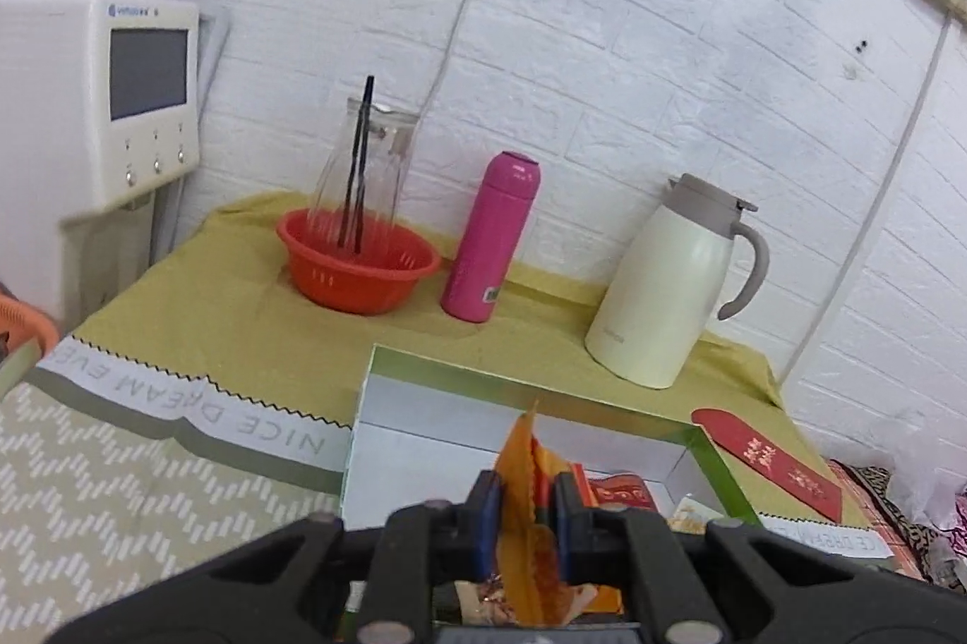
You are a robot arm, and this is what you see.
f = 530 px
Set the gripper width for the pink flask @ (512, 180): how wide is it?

About 0.061 metres.

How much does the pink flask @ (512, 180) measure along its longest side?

About 0.202 metres.

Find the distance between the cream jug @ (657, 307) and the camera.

About 0.617 metres.

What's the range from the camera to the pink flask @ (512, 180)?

About 0.554 metres.

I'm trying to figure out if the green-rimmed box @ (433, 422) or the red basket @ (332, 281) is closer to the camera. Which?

The green-rimmed box.

